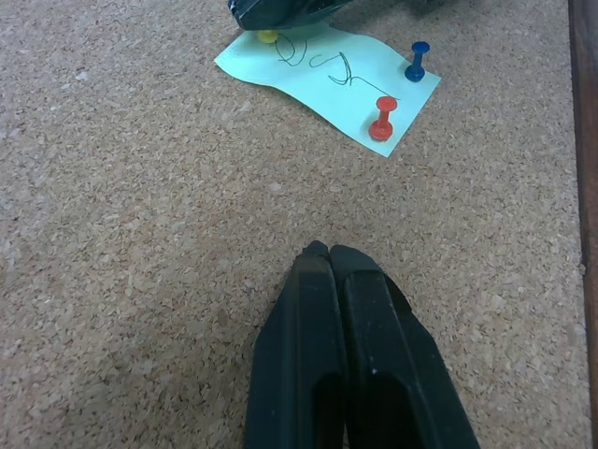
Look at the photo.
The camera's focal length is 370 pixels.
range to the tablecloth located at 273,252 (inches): not in the image
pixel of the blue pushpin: 418,58
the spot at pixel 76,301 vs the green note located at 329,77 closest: spot at pixel 76,301
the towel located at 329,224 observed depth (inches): no towel in this image
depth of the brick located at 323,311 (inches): not in the image
